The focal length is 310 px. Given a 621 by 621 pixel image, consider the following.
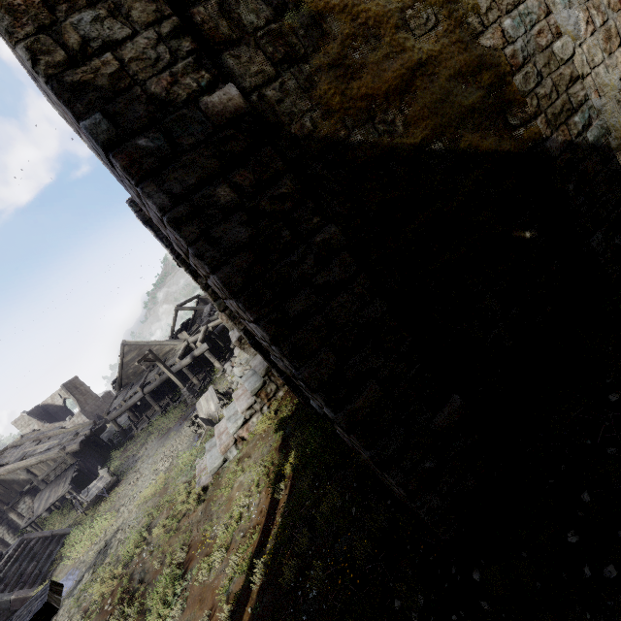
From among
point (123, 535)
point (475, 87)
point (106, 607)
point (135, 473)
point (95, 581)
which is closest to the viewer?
point (475, 87)

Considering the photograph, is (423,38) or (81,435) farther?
(81,435)

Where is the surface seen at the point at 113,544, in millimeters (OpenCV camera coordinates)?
(-7636, 9062, 12008)

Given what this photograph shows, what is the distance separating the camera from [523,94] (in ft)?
13.8

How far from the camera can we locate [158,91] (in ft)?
9.21

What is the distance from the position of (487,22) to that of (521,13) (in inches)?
26.4

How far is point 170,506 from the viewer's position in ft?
38.3

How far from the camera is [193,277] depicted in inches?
299

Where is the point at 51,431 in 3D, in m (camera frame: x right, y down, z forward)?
(-21.89, 10.23, 26.28)

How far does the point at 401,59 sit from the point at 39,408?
56.2 metres

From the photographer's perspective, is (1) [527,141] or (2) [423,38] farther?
(1) [527,141]

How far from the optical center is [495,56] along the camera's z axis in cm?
412

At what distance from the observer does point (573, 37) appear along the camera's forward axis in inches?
197

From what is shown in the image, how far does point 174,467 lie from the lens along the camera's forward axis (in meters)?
14.3

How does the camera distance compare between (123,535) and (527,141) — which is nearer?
(527,141)

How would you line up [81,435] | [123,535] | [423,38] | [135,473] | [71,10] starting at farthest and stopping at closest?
1. [81,435]
2. [135,473]
3. [123,535]
4. [423,38]
5. [71,10]

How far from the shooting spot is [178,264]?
27.9 feet

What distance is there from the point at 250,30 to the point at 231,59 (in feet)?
1.35

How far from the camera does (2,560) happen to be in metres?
14.2

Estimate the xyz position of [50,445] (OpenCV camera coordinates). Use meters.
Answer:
(-20.02, 10.44, 23.95)

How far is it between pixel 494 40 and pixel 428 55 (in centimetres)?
90

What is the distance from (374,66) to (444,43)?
1202 mm

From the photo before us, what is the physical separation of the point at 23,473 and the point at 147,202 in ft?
95.4
